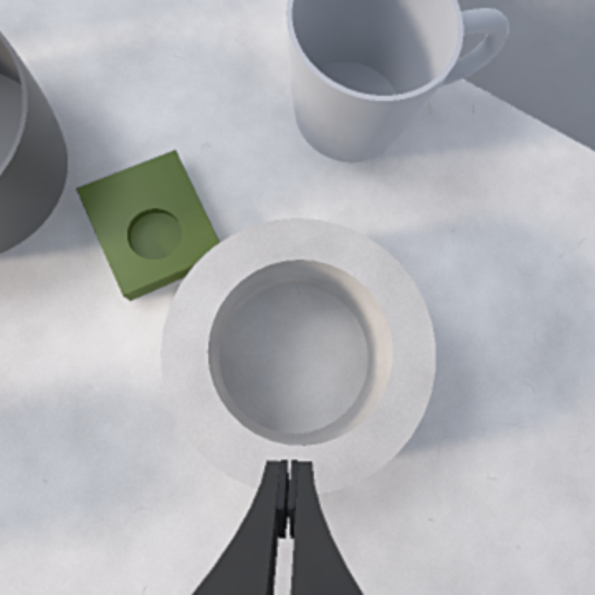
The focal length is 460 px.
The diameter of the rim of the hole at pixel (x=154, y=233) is 1 in.
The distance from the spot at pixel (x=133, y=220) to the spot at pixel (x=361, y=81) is 6 in.
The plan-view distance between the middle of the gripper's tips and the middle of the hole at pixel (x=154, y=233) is 5 in.
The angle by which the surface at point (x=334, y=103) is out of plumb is 4 degrees.
